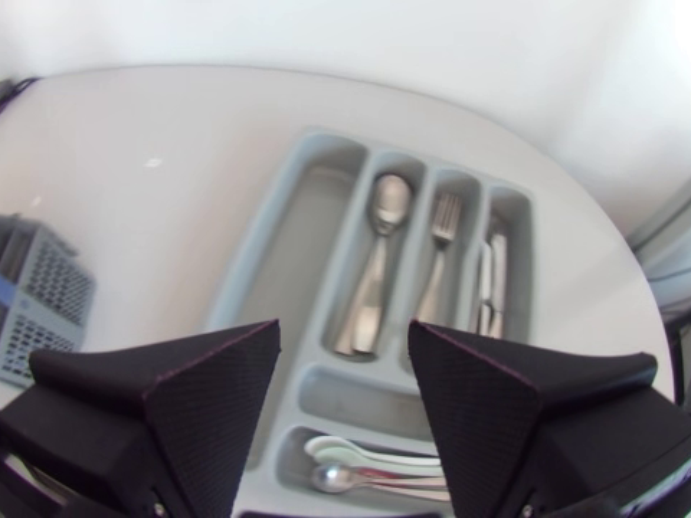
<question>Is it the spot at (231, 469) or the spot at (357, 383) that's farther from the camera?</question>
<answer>The spot at (357, 383) sits farther back.</answer>
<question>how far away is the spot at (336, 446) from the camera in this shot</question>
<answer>Maybe 0.238 metres.</answer>
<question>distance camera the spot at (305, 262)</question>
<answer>It's roughly 0.332 metres from the lens.</answer>
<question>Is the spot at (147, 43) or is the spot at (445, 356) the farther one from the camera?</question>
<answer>The spot at (147, 43), I'd say.</answer>
